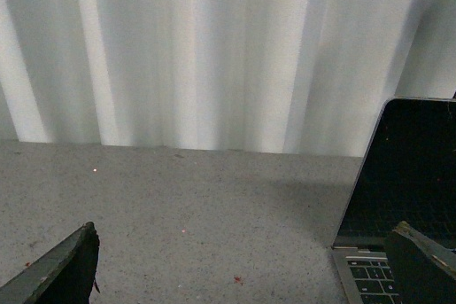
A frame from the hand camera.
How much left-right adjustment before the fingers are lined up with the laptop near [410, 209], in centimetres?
21.8 centimetres right.
